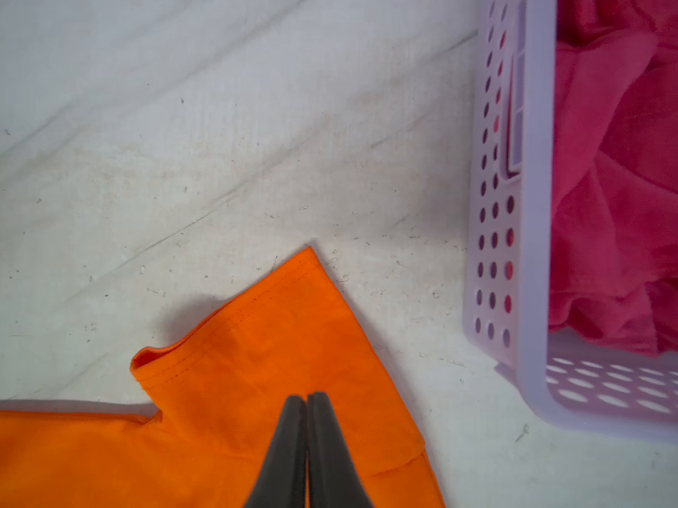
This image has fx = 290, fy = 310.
Thinking about the lilac perforated basket at (589, 387), would the orange cloth at (284, 343) need to go farther away from the camera or closer to the camera to end up in the same spot?
closer
If you use the orange cloth at (284, 343) as a reference, is the lilac perforated basket at (589, 387) on the left or the right in the photo?
right
